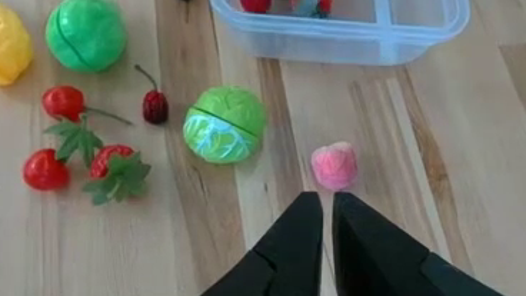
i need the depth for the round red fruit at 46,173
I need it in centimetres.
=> approx. 28.4cm
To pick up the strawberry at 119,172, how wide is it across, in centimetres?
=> approx. 3.5cm
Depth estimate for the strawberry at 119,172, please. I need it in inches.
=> approx. 11.2in
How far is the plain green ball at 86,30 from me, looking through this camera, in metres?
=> approx. 0.301m
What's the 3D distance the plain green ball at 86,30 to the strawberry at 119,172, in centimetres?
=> approx. 9.7cm
